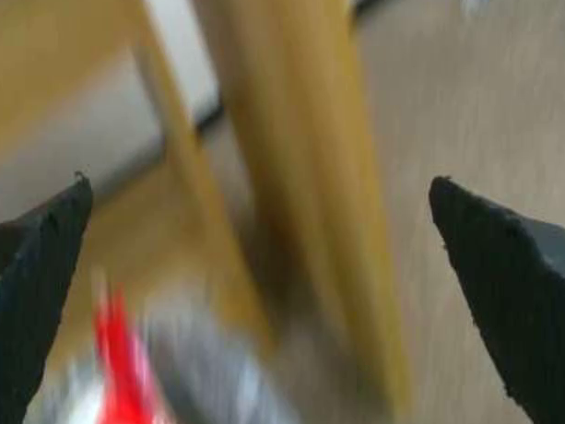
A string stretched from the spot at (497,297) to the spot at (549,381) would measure 1.8 cm.
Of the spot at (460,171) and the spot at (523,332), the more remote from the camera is the spot at (460,171).
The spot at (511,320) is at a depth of 10.3 cm.
